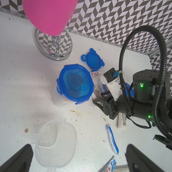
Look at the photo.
[request] How far from the tips of my gripper is the loose lid seen at (92, 59)? (Unit: cm)
[reply] Roughly 41.6 centimetres.
